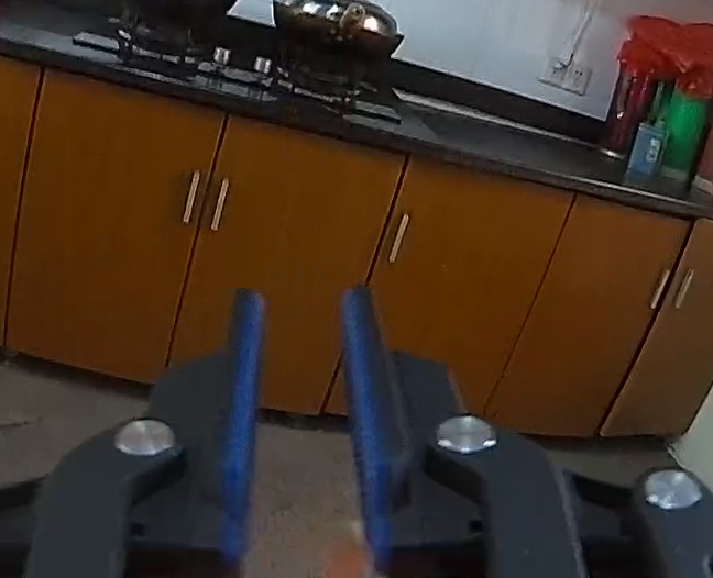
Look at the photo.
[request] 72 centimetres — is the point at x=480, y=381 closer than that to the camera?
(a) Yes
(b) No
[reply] (b) No
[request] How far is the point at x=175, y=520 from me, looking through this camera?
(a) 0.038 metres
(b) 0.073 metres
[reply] (b) 0.073 metres
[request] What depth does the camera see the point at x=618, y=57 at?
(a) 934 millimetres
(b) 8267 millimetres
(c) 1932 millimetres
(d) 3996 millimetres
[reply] (c) 1932 millimetres
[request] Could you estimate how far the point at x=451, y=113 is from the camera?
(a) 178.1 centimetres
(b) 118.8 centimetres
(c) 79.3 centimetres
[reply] (a) 178.1 centimetres
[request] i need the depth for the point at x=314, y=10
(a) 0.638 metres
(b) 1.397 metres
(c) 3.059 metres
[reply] (b) 1.397 metres
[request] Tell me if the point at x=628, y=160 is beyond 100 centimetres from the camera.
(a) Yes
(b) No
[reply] (a) Yes
